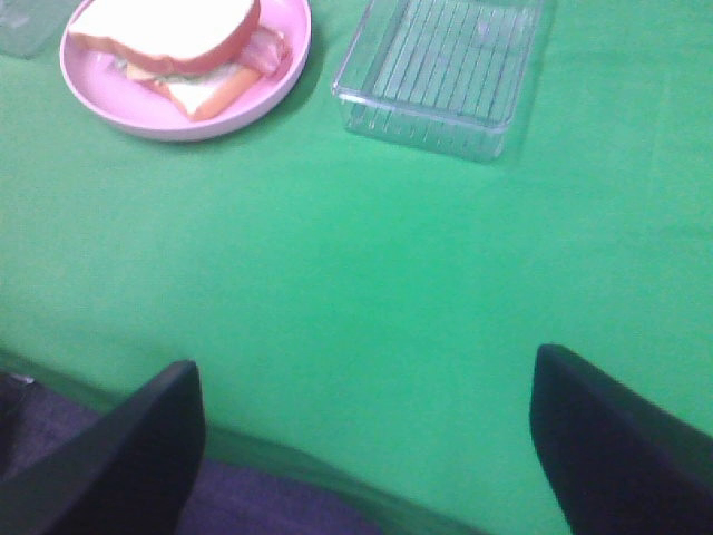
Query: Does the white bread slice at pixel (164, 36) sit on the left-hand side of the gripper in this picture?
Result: Yes
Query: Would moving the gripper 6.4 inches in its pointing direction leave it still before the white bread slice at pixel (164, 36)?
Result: Yes
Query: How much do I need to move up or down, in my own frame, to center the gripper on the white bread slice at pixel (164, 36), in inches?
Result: 2.8 inches up
